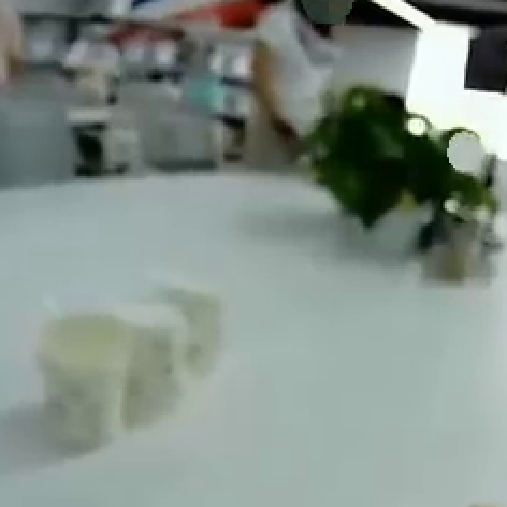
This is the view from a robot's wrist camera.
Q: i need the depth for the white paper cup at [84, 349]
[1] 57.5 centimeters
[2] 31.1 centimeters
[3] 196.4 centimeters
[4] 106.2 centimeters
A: [2] 31.1 centimeters
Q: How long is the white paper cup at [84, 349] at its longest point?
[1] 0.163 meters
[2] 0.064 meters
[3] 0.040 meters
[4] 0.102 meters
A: [4] 0.102 meters
